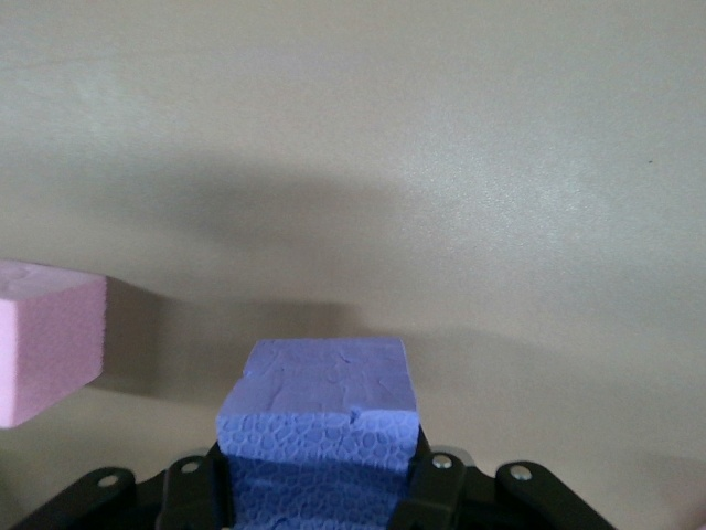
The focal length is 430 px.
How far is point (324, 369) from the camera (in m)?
0.15
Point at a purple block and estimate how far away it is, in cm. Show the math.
Pixel: (317, 422)
Endpoints: (219, 434), (417, 432)
Apparent span = √((417 - 219)² + (434 - 432)²) = 198 px
Physical span ≈ 5.7 cm
Distance from the camera = focal length × physical span / apparent span = 430 × 5.7 / 198 = 12.4 cm
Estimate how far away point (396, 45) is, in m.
0.20
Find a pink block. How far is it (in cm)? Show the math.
Pixel: (52, 308)
Endpoints: (52, 268), (52, 403)
Apparent span = 403 - 268 = 135 px
Physical span ≈ 6.9 cm
Distance from the camera = focal length × physical span / apparent span = 430 × 6.9 / 135 = 22.0 cm
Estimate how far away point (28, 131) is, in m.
0.22
